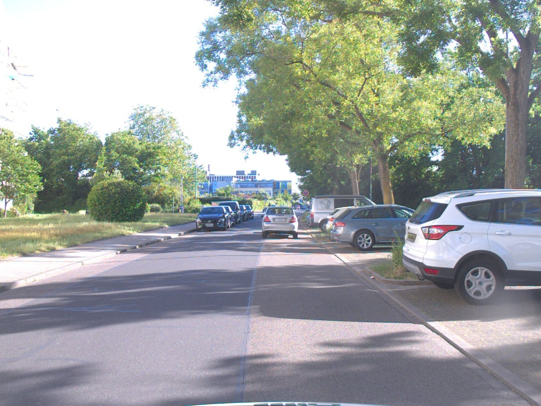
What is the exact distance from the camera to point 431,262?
8.53 meters

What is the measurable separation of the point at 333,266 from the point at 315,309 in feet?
18.7

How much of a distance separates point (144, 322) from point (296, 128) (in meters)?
17.9

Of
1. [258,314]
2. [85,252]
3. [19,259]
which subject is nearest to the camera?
[258,314]

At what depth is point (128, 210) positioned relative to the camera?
3492 cm

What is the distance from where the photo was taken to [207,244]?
20.4 metres

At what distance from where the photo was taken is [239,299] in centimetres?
855

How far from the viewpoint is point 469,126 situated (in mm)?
21421

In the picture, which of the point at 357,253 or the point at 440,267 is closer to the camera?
the point at 440,267

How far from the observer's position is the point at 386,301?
8.67 metres

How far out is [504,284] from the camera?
8.39 meters

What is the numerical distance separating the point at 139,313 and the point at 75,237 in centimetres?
1427

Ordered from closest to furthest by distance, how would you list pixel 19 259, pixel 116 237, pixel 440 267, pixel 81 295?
pixel 440 267 < pixel 81 295 < pixel 19 259 < pixel 116 237

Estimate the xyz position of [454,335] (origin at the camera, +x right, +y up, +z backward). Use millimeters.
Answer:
(2181, -1496, -6476)

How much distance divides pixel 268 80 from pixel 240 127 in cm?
692

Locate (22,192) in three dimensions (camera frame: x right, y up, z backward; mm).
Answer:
(-20844, 835, -45770)

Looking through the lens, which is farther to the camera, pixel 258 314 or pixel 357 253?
pixel 357 253

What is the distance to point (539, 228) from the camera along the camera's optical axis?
27.6ft

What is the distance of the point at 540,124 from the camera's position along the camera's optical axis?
46.3m

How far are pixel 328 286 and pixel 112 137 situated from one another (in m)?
68.9

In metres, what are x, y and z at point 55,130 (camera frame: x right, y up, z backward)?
(-30.09, 9.65, -76.22)

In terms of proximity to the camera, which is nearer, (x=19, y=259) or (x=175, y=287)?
(x=175, y=287)

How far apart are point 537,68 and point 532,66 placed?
1.86 m
